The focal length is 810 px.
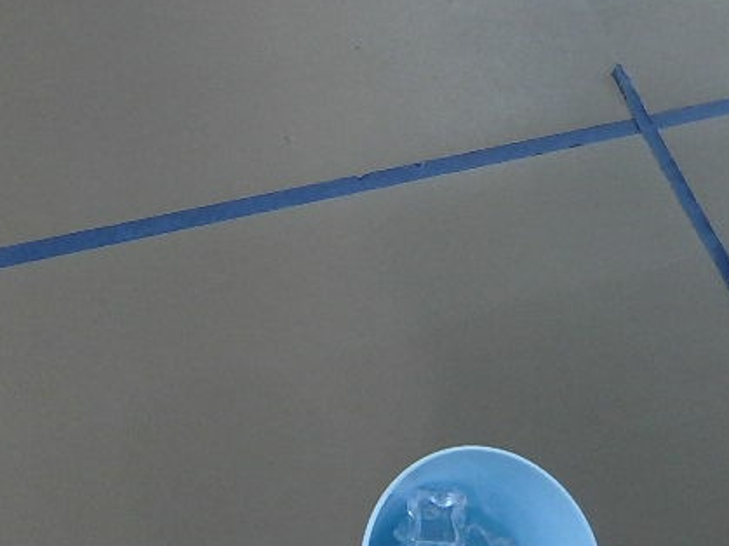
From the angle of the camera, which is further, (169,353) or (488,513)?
(169,353)

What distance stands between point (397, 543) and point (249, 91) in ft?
0.76

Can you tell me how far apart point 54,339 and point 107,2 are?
186 mm

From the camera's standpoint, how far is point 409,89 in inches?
16.84

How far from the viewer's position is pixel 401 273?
1.257ft

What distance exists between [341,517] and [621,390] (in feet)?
0.47

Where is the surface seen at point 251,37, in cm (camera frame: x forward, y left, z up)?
(42.6, 6.0, 12.5)

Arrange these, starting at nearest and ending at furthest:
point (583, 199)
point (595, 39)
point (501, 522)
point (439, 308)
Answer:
1. point (501, 522)
2. point (439, 308)
3. point (583, 199)
4. point (595, 39)

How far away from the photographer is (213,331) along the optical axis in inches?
14.11

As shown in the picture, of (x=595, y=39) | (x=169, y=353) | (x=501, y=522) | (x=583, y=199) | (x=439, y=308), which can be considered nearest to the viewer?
(x=501, y=522)

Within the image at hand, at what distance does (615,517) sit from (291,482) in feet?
0.46

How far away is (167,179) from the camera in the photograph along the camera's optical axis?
0.39m

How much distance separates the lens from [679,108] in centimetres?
45.1

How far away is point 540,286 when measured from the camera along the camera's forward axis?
39.1 cm

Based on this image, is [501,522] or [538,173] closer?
[501,522]

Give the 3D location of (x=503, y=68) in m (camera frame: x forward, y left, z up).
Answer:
(0.443, -0.077, 0.113)

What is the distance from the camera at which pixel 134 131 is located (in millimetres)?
393

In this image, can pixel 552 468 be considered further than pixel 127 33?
No

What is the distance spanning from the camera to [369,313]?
372 mm

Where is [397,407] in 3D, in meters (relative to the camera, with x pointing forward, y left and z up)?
(0.356, -0.014, -0.059)

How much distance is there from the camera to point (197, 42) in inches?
16.54

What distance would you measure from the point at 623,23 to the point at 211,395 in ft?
1.05

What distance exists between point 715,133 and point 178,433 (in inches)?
12.90
